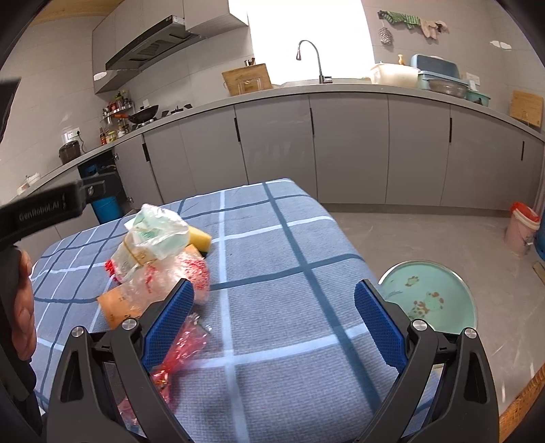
Input: Need depth of the spot at 292,305 from the camera. Say it as you would aloud.
Output: two hundred eleven millimetres
Input: Camera distance of the spot at 202,283? Say it as you would aloud.
Output: two hundred nine millimetres
Input: Check whether the distance from the camera to the spot at 353,224 is below 2000 millimetres. (Y/N)
Output: Y
Input: Which is closer: the spot at 147,278, the spot at 117,106?
Output: the spot at 147,278
